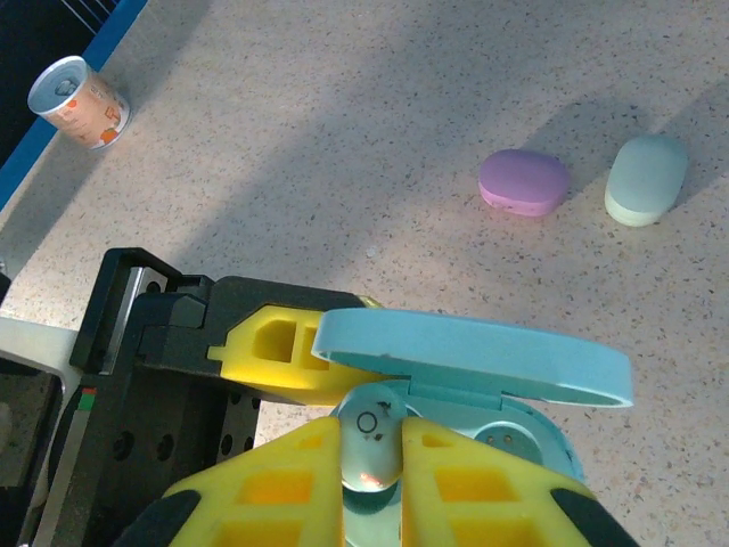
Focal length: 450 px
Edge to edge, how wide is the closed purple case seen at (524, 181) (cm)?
5.8
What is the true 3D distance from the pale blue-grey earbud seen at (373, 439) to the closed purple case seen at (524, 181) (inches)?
10.1
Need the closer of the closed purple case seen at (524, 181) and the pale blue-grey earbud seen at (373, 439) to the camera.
pale blue-grey earbud
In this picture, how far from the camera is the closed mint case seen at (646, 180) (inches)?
10.8
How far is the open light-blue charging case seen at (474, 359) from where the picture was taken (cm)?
6.9
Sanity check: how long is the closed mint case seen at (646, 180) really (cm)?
6.2
